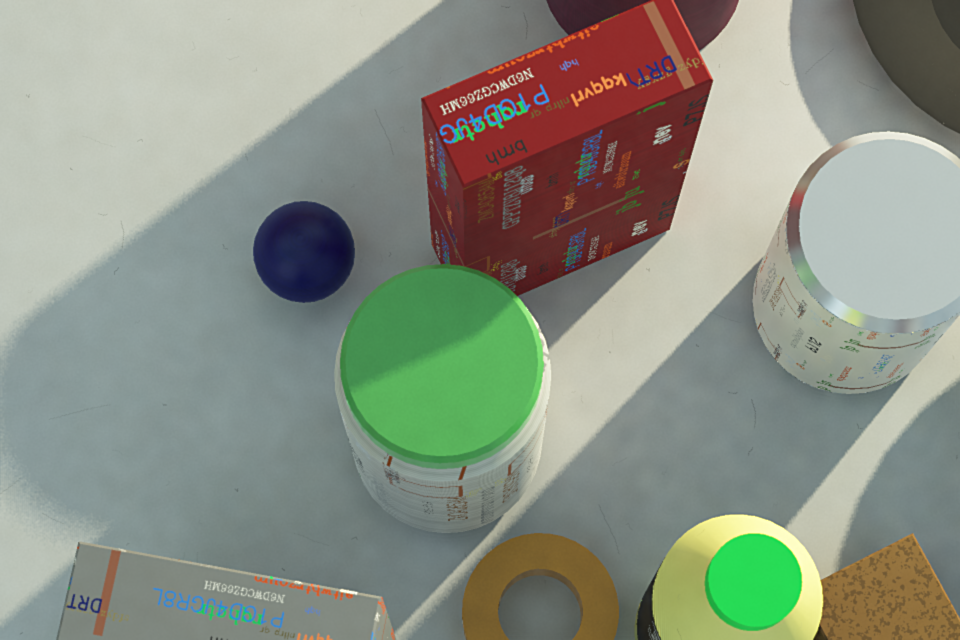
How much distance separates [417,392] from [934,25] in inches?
12.08

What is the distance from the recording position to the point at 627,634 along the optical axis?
0.879 meters

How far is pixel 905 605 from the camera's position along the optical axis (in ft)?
2.787

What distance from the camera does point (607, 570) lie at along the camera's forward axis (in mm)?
885

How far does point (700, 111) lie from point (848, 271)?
80mm

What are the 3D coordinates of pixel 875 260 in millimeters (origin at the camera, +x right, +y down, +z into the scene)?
(138, -21, 800)

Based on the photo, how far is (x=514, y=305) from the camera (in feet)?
2.503

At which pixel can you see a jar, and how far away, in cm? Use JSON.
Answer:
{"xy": [444, 396], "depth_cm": 75.6}

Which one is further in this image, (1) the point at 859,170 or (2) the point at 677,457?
(2) the point at 677,457

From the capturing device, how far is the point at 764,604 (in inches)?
28.58

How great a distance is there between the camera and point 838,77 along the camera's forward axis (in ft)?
3.061

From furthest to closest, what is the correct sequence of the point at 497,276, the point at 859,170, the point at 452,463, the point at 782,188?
the point at 782,188 > the point at 497,276 > the point at 859,170 > the point at 452,463

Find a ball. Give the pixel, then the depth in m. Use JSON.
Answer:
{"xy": [304, 251], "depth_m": 0.874}

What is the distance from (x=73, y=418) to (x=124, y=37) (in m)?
0.160

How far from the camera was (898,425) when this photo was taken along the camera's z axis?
0.898 meters

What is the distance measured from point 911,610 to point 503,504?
6.16 inches

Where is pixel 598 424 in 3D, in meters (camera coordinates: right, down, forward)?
(0.047, 0.041, 0.898)

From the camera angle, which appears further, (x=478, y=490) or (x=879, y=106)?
(x=879, y=106)

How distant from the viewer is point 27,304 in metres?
0.910
